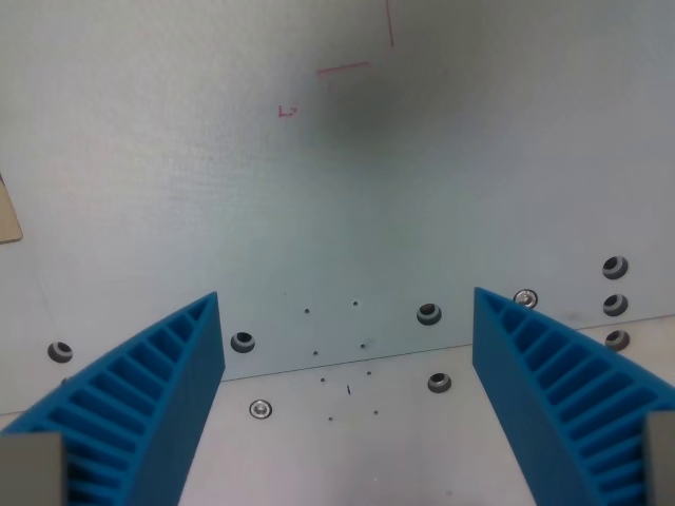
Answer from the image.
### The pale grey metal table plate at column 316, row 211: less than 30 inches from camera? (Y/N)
Y.

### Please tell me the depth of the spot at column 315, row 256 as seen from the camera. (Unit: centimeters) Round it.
It's about 44 centimeters away.

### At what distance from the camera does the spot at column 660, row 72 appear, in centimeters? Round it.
The camera is 40 centimeters from the spot at column 660, row 72.

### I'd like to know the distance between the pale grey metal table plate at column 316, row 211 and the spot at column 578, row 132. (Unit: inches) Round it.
That's roughly 7 inches.

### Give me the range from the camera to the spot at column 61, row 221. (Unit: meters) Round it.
Depth: 0.43 meters.

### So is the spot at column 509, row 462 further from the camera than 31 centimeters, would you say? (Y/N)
Y.

